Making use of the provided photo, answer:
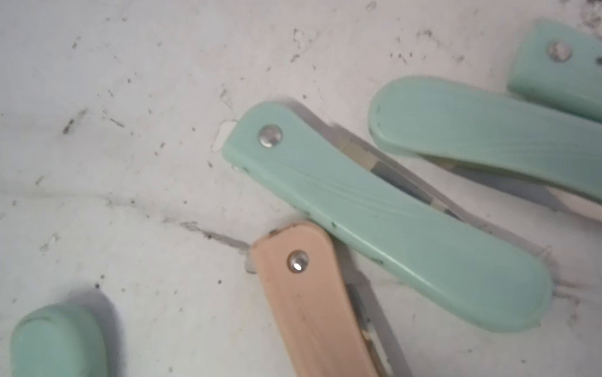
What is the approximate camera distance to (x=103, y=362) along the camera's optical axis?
0.364ft

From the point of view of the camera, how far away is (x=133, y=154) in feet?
0.43

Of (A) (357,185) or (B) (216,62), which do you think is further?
(B) (216,62)

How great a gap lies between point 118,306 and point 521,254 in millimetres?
114

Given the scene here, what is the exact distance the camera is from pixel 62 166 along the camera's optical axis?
0.449ft

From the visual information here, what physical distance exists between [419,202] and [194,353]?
73mm

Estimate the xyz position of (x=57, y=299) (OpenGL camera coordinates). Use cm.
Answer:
(-6.9, -3.1, -12.4)

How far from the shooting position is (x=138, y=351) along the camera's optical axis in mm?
114

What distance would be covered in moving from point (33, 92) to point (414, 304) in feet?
0.46

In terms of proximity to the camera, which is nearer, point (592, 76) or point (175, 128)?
point (592, 76)

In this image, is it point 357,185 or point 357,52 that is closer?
point 357,185

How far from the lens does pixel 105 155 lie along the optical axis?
5.28 inches

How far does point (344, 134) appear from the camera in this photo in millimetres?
116

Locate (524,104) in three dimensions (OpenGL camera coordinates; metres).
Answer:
(0.062, 0.022, -0.096)

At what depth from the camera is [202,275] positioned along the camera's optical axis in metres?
0.12

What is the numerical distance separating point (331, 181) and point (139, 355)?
71mm

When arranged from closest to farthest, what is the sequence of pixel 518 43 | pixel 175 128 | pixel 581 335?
pixel 581 335
pixel 518 43
pixel 175 128

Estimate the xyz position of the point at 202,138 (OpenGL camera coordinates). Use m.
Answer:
(-0.029, 0.014, -0.127)

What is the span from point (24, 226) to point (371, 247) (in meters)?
0.11

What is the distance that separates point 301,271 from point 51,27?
12.1cm

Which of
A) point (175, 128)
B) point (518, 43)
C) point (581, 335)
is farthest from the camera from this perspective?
point (175, 128)

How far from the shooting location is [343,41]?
4.91 inches

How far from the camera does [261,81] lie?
0.13 meters
